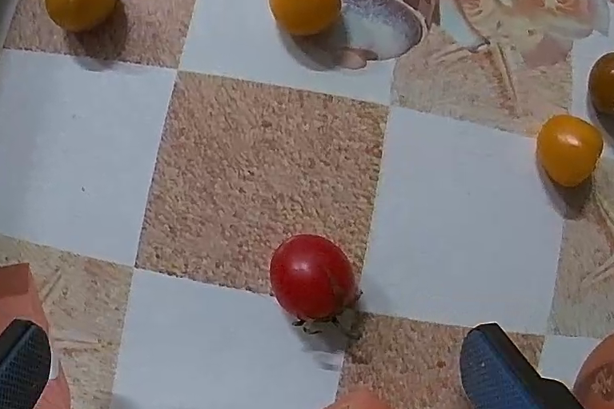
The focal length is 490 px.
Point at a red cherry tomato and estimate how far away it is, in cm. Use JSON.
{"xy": [311, 277], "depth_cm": 12.2}
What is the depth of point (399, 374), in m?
0.134
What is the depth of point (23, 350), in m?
0.095
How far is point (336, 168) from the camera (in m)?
0.143
